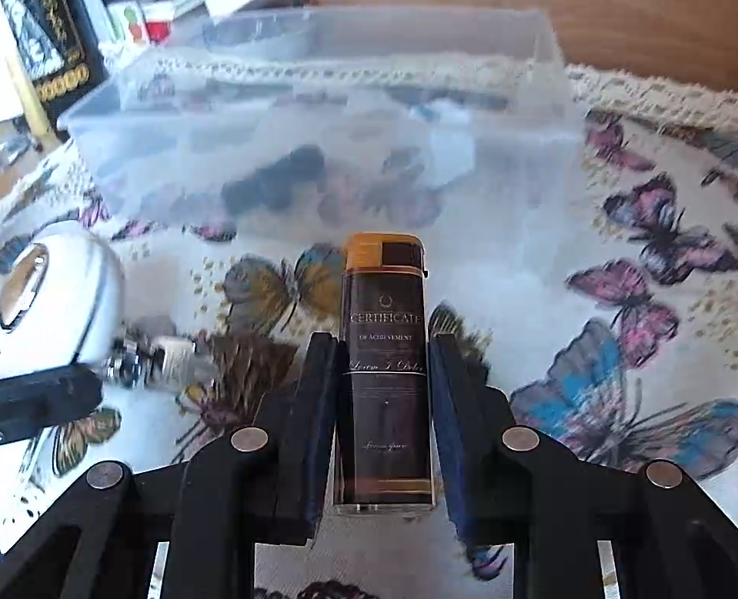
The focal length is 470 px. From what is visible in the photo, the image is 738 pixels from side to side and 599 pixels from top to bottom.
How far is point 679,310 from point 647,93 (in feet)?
0.646

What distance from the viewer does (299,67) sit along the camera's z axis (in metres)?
0.344

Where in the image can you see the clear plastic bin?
(315,34)

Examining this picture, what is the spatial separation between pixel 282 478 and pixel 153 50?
0.976 feet

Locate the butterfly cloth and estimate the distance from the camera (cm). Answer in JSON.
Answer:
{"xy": [699, 264], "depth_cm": 19.6}

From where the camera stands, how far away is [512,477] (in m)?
0.077

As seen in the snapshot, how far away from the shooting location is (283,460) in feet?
0.264

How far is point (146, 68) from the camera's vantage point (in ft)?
0.855

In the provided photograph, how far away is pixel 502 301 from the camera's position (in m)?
0.200

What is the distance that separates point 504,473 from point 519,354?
0.111m

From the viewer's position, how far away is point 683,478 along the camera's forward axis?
0.065 m

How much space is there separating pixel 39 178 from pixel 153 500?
1.195 ft

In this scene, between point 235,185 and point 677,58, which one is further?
point 677,58

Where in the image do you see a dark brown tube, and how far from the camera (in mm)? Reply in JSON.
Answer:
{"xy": [388, 372], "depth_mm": 116}

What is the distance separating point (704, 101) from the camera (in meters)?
0.266

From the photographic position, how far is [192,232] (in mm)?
246

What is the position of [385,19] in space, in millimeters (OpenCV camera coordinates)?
(10, -186, 278)

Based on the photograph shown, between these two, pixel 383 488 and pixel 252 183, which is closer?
pixel 383 488

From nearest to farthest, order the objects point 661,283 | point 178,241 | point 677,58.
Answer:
point 661,283 → point 178,241 → point 677,58

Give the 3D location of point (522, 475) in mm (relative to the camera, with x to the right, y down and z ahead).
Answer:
(26, 31, 75)
